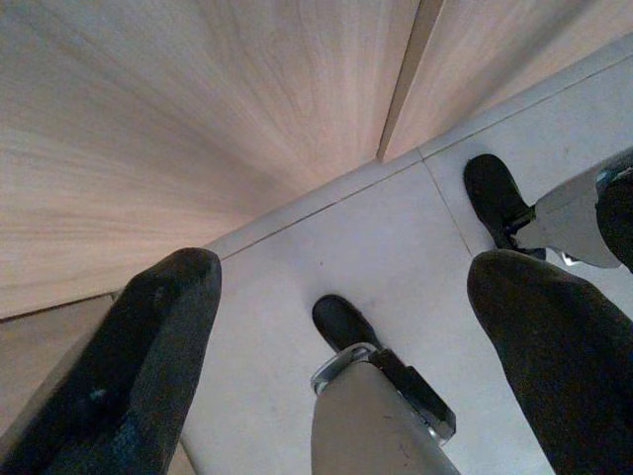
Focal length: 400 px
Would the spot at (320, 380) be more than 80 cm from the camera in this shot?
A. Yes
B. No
B. No
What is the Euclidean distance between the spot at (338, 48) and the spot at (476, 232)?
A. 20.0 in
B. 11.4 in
A. 20.0 in
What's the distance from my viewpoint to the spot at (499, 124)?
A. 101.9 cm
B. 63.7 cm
B. 63.7 cm
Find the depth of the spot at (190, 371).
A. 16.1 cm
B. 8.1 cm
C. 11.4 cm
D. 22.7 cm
B. 8.1 cm
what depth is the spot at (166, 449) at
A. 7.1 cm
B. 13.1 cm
A. 7.1 cm
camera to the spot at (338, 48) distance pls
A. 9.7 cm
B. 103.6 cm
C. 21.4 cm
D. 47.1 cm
C. 21.4 cm
